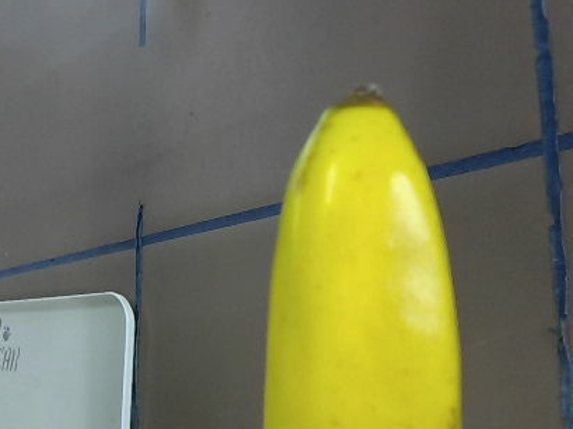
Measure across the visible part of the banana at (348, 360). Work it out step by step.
Actual size ~ 3.4 cm
Endpoints: (266, 360), (459, 360)
Size in the image = 459 - 266 = 193 px
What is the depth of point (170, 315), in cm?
60.4
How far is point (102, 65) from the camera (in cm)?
72.2
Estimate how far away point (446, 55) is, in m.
0.440
